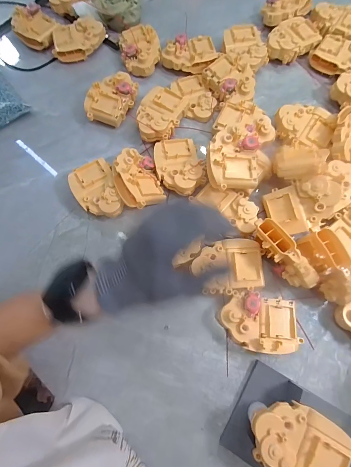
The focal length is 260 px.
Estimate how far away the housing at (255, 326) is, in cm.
34.0
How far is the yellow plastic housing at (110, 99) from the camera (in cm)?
45.1
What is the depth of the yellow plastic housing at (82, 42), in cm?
49.4
